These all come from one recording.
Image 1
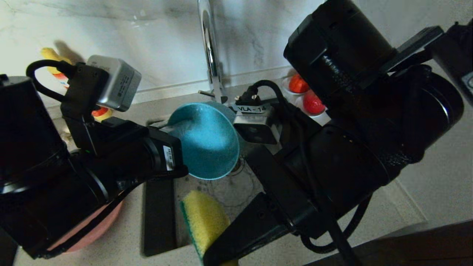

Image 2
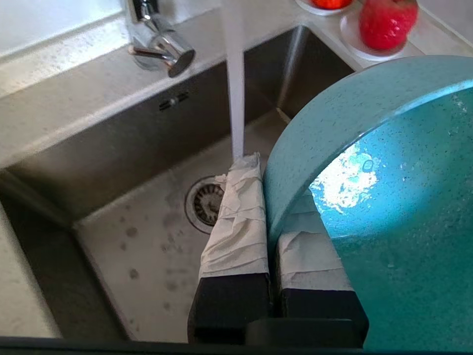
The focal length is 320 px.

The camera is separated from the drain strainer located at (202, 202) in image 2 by 60 centimetres.
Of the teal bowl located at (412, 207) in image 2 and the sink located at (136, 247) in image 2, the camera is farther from the sink.
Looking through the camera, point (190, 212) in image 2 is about 59 centimetres away.
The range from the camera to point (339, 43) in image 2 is 50 centimetres.
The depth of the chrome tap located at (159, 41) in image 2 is 38 centimetres.
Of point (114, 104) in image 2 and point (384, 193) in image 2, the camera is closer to point (384, 193) in image 2.
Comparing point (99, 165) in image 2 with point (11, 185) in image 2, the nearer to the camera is point (11, 185) in image 2.
